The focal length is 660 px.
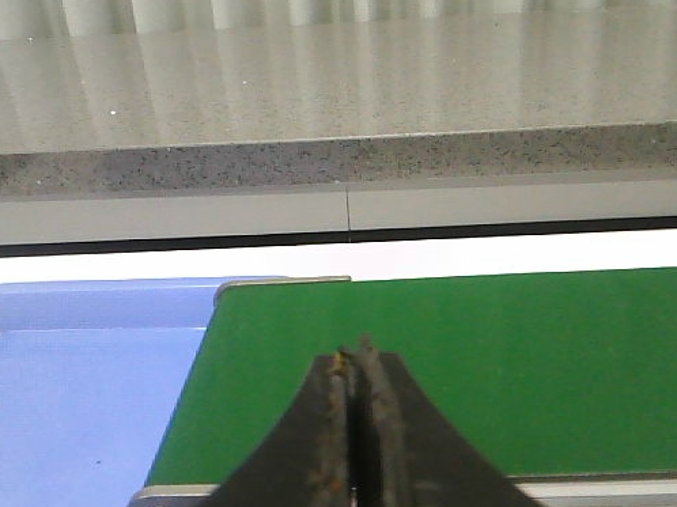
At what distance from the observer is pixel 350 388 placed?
4.26 inches

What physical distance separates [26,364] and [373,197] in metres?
0.285

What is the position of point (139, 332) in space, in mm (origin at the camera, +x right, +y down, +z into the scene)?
(-138, 54, 467)

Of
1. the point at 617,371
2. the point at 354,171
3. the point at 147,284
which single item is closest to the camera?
the point at 617,371

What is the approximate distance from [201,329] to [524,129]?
289mm

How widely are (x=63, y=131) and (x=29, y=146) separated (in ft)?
0.121

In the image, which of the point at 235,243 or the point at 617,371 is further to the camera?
the point at 235,243

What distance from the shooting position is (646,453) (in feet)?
0.822

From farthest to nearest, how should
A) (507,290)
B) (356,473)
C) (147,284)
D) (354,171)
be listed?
(354,171) > (147,284) > (507,290) > (356,473)

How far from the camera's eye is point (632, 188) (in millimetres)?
549

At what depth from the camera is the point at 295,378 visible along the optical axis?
308 millimetres

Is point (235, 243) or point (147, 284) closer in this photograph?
point (147, 284)

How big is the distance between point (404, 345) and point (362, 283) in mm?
61

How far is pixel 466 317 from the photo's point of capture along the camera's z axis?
0.339 meters

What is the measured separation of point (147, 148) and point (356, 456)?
48.0 centimetres

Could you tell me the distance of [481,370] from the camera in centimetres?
30.2

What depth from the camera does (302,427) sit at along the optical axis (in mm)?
90

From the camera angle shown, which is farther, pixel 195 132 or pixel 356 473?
pixel 195 132

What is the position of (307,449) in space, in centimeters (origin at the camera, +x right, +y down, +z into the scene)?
(-0.4, 2.4, 8.3)

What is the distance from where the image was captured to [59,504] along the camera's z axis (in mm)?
335

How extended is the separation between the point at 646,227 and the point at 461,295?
0.924 feet

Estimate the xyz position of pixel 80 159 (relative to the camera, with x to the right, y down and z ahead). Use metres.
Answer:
(-0.208, -0.076, 0.546)

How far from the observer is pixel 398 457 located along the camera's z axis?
79 millimetres
